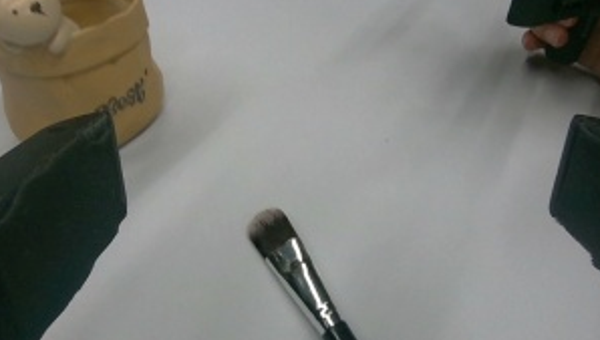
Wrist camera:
The direct distance between point [218, 252] and the tiny bear at [21, 3] works out to 13.7 centimeters.
Point [508, 210] appears at a camera distance of 24.5 centimeters.
The photo places point [196, 178] at a depth of 24.8 centimeters.
From point [558, 328] to point [33, 45] it is 26.8 centimeters.
The photo places the tiny bear at [21, 3] at a depth of 17.2 centimeters.
In this image, the depth of point [71, 131] is roughly 6.9 centimeters.
Point [33, 45] appears at a camera distance of 18.8 centimeters.
The photo places point [558, 328] at a depth of 20.2 centimeters.
